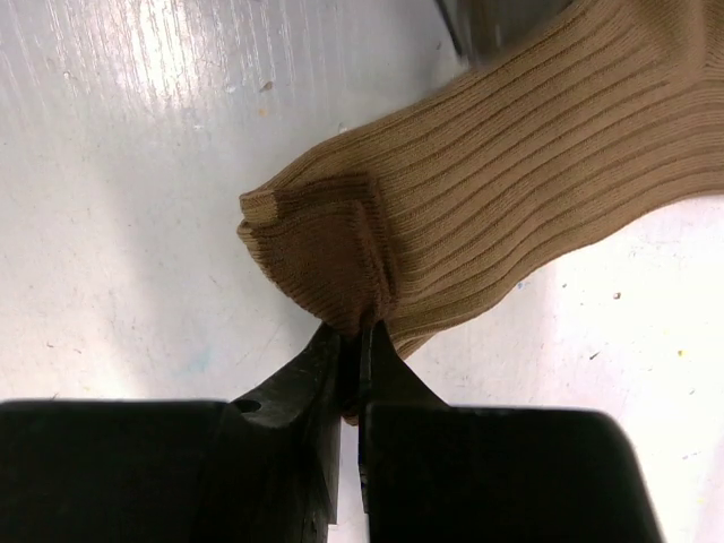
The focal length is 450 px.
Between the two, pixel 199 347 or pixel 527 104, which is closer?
pixel 527 104

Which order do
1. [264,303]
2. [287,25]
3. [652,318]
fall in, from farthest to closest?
[652,318] → [264,303] → [287,25]

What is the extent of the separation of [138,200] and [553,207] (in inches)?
5.05

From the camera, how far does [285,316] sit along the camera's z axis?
151mm

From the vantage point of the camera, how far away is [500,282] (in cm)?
14.6

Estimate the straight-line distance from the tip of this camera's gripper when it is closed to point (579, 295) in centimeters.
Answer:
8.4

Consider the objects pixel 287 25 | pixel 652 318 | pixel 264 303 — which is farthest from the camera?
pixel 652 318

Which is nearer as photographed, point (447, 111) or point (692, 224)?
point (447, 111)

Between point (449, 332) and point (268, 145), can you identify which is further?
point (449, 332)

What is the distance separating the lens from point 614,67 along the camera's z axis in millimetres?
129

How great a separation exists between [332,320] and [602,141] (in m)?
0.099

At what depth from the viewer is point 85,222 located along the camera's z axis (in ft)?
0.434

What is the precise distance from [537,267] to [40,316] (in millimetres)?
163

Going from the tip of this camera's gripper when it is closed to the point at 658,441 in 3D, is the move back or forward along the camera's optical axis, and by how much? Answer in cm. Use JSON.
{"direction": "forward", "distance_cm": 4.5}

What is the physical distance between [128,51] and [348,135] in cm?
6.3

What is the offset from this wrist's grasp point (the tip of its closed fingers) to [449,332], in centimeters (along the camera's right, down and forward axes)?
(3.4, 0.4, 1.2)

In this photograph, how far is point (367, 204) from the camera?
13.0 cm

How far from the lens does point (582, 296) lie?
0.164 m

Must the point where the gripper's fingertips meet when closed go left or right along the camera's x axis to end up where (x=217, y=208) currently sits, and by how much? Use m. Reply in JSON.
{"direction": "left", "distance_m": 0.042}

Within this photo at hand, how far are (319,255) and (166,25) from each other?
0.074 meters

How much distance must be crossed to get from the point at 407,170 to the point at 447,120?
0.018 metres

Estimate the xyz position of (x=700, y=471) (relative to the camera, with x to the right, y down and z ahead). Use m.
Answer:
(0.153, 0.094, 0.205)

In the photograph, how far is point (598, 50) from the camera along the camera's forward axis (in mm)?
127

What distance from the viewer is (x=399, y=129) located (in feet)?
0.418

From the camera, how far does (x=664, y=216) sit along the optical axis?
6.17 inches

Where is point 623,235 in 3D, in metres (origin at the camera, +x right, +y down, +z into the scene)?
(0.090, -0.012, 0.157)

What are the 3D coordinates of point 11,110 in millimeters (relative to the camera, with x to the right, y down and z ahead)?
(-98, -43, 120)
